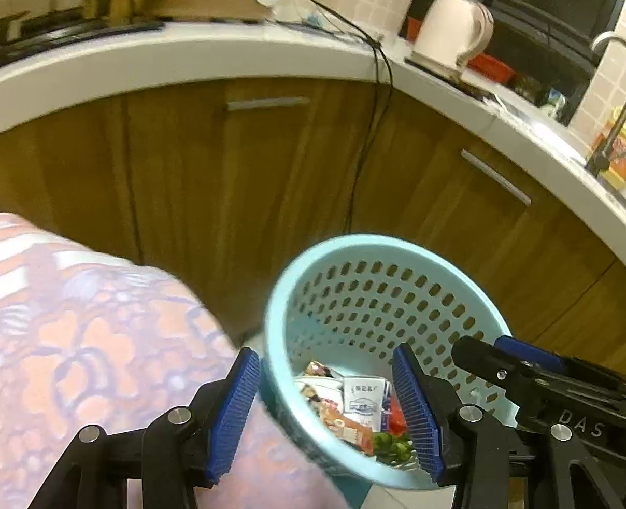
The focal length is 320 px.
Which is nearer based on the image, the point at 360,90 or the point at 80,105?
the point at 80,105

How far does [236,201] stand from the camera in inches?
19.73

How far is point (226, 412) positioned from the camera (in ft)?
0.27

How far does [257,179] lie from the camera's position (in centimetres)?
50.2

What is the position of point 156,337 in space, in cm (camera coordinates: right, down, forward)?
(-8.9, 4.5, 16.1)

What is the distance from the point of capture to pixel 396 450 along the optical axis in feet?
1.07

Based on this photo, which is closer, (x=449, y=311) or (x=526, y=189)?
(x=449, y=311)

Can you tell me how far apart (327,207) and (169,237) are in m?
0.37

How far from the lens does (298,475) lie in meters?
0.13

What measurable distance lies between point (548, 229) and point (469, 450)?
0.49 meters

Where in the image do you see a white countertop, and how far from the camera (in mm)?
(172, 56), 255 mm

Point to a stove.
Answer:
(53, 28)

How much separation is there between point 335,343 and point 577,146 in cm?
90.4

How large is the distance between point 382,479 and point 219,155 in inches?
16.27

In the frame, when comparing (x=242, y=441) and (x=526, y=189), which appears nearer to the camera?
(x=242, y=441)

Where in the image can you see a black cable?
[369, 139]

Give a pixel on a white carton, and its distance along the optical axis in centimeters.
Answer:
(366, 393), 36.9 centimeters

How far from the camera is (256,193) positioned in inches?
20.58

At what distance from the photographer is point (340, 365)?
480 mm

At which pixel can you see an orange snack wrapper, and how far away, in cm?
(345, 424), 32.4 cm

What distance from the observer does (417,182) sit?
1.843 feet

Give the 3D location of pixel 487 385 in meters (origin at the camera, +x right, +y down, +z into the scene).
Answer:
(0.197, 0.145, 0.298)

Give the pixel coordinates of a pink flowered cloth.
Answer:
[42,357]
